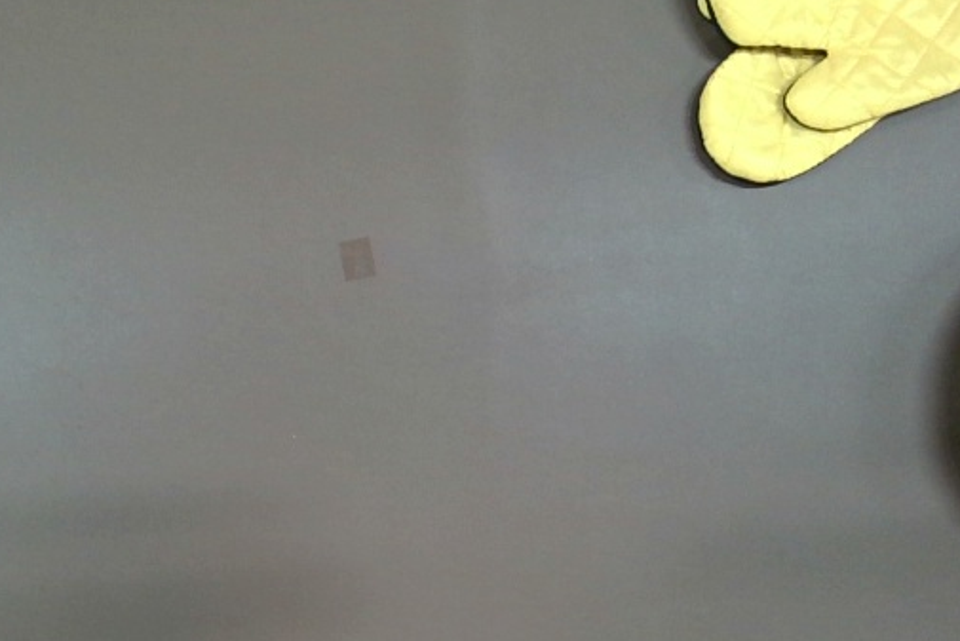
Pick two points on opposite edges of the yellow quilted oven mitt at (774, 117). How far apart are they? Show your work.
Physical size: about 10.1 cm
Endpoints: (724, 59), (814, 165)
Size in pixels = sqrt((814 - 724)^2 + (165 - 59)^2) = 139 px
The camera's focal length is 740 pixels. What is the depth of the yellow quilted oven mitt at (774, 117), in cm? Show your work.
Depth = focal length * physical size / size in pixels = 740 * 10.1 / 139 = 53.8 cm
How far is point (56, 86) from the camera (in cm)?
55.8
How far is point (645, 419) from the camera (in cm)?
56.1
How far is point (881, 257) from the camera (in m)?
0.548
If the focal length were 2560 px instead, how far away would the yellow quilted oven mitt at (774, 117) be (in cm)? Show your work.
Depth = focal length * physical size / size in pixels = 2560 * 10.1 / 139 = 186.0 cm
